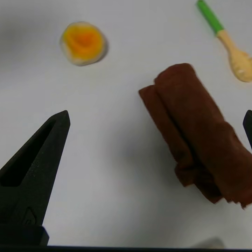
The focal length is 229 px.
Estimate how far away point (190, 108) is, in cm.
28.8
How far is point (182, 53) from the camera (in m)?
0.390
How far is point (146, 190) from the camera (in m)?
0.291
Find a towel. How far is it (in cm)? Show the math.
Location: (202, 135)
Edge pixels: (155, 78), (243, 208)
Span in the image = √((243 − 155)² + (208 − 78)²) = 157 px
Physical span ≈ 19.9 cm
Depth = focal length × physical span ÷ span in the image = 229 × 19.9 ÷ 157 = 29.0 cm
